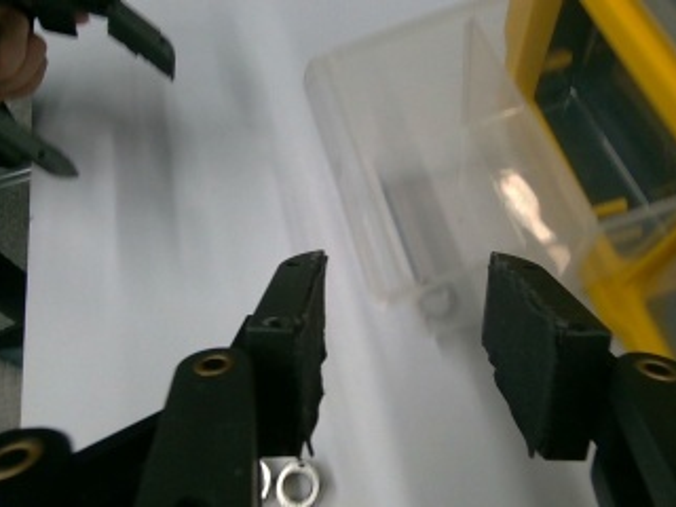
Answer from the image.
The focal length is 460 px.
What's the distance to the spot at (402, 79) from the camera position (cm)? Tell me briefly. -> Estimated at 22.0 cm.
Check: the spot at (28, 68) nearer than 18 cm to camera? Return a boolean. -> False
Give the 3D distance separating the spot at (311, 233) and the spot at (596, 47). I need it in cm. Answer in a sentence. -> My estimate is 18.3 cm.
